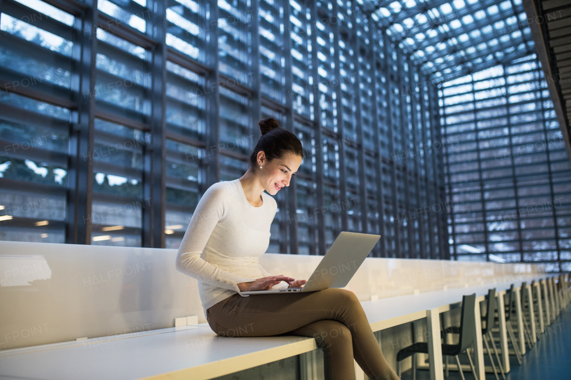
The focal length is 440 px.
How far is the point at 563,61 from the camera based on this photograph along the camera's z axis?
3809 mm

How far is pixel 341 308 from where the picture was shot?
1324mm

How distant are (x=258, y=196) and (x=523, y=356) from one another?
3.77 metres

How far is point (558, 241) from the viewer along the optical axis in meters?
16.0

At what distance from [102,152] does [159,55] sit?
1.70m

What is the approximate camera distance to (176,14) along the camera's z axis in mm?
6957

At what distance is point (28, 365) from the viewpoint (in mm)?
1023

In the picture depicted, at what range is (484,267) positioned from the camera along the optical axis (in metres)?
7.55

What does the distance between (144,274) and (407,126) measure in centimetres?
1468

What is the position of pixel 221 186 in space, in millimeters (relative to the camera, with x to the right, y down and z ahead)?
(-222, -12, 1522)

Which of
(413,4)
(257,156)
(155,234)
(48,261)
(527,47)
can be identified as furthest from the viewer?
(527,47)

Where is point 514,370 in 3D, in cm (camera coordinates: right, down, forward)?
(190, 149, 361)

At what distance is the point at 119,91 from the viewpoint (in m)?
5.98

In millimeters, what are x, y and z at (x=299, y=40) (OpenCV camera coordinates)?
(309, -3397, 9898)

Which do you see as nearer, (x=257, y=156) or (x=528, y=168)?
(x=257, y=156)

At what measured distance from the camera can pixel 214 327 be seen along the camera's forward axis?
1.46m

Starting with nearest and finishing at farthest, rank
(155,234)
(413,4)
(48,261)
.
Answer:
(48,261) < (155,234) < (413,4)

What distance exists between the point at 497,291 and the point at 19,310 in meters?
3.92

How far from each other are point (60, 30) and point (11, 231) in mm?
2520

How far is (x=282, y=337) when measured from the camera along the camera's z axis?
4.42 ft

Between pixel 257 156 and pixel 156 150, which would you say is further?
pixel 156 150

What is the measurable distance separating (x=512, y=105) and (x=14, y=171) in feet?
56.8

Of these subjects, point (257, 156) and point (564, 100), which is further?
point (564, 100)
